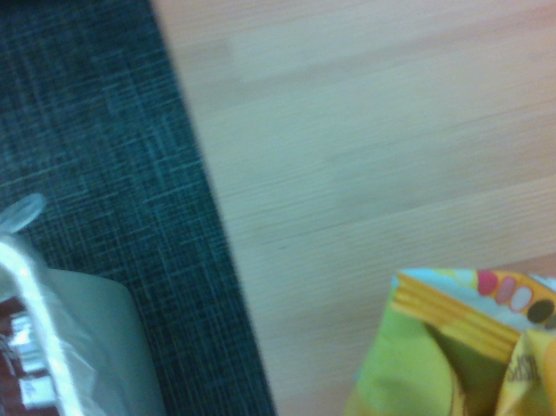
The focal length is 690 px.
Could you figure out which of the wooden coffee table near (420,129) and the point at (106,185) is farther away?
The point at (106,185), by depth.
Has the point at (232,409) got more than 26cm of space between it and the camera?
yes
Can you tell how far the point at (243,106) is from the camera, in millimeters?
Approximately 427mm.
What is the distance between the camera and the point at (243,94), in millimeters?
428mm.
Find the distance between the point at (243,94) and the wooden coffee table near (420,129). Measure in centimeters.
I get 11.1cm.
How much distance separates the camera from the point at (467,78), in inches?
About 16.8in.
